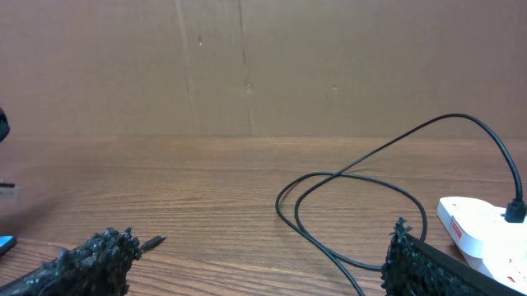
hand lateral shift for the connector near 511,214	Right by 9.5 in
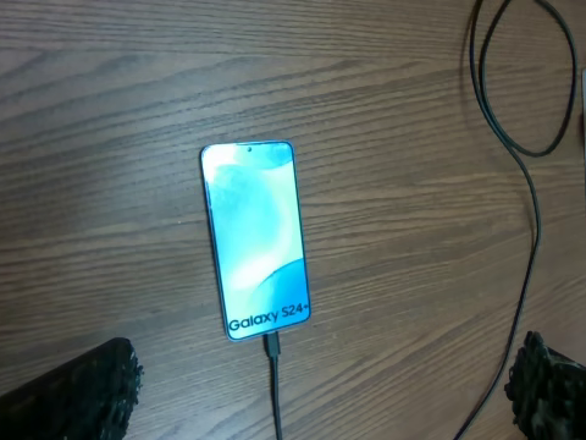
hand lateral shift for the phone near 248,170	Left by 2.6 in
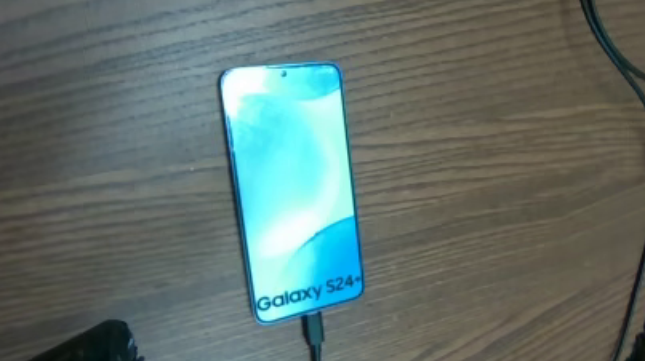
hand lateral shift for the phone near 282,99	Left by 2.6 in
